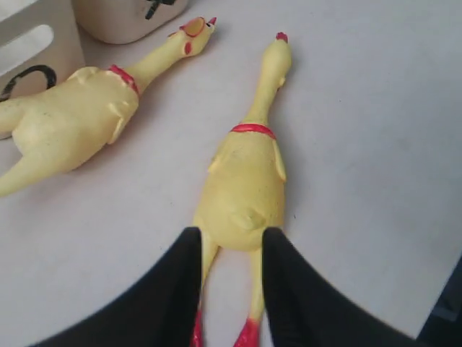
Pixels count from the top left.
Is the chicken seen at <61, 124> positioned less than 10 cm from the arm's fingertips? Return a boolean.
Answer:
False
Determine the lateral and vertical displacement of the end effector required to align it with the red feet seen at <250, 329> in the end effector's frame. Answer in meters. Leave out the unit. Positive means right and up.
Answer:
(0.017, -0.188)
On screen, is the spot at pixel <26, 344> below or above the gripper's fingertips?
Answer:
Below
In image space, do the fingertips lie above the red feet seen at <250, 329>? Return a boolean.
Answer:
True
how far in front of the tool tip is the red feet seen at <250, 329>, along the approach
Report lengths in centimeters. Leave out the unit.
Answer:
14.9
